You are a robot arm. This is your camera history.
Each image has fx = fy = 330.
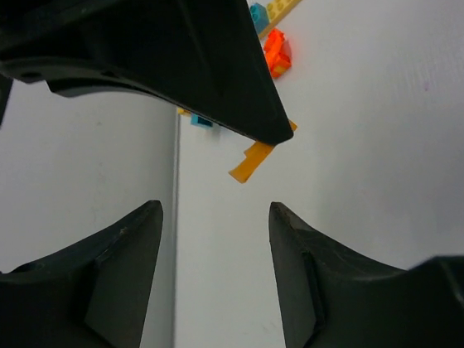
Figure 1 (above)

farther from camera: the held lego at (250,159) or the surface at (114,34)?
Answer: the held lego at (250,159)
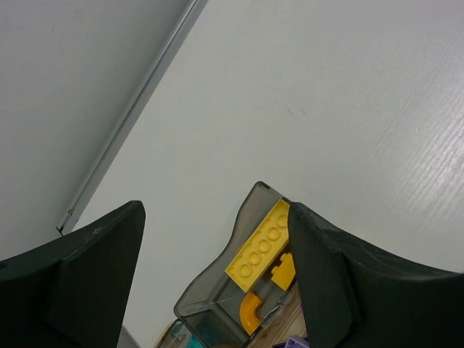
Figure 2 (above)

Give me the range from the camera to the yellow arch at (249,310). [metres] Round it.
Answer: about 0.34 m
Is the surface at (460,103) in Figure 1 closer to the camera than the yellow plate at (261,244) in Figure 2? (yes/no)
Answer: yes
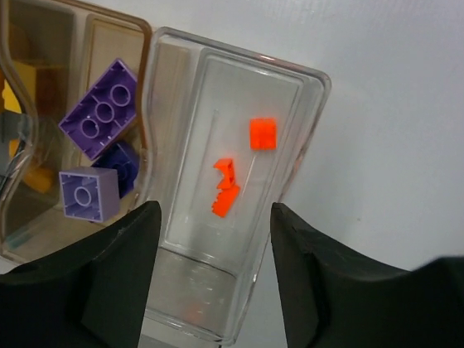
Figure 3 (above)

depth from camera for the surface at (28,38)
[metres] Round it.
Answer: about 0.18 m
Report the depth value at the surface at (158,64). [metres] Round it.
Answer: about 0.21 m
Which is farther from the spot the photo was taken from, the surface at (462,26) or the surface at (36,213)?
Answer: the surface at (36,213)
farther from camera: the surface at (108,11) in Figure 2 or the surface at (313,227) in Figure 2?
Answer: the surface at (108,11) in Figure 2
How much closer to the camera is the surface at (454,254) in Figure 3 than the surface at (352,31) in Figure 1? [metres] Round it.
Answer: 0.14 m
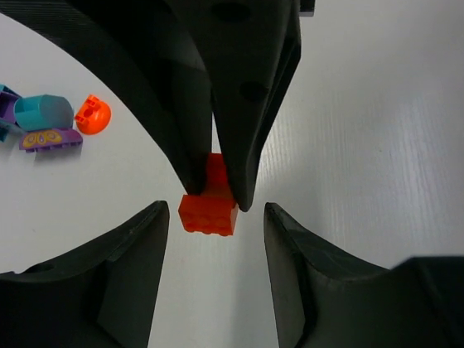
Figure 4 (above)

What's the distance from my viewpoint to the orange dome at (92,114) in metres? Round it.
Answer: about 0.39 m
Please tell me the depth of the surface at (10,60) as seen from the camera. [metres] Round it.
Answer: about 0.46 m
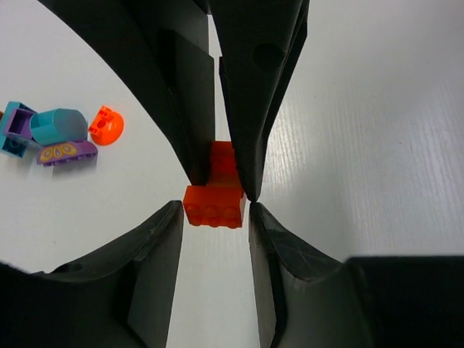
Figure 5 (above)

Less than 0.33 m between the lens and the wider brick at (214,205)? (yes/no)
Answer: yes
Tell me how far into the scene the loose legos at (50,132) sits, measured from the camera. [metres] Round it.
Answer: about 0.35 m
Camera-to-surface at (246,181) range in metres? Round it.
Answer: about 0.13 m
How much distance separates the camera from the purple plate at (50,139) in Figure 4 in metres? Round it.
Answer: about 0.36 m
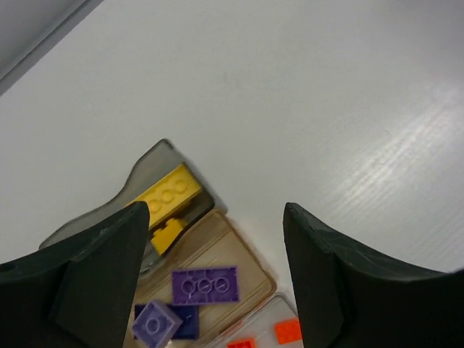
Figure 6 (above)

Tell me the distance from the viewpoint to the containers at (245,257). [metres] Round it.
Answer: about 0.31 m
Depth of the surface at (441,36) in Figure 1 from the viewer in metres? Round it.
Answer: about 0.28 m
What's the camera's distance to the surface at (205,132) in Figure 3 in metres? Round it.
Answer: about 0.22 m
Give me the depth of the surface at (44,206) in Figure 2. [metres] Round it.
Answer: about 0.53 m
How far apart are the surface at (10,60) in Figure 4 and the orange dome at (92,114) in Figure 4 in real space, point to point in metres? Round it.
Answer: about 0.19 m
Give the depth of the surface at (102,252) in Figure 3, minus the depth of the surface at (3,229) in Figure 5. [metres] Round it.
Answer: -0.31 m
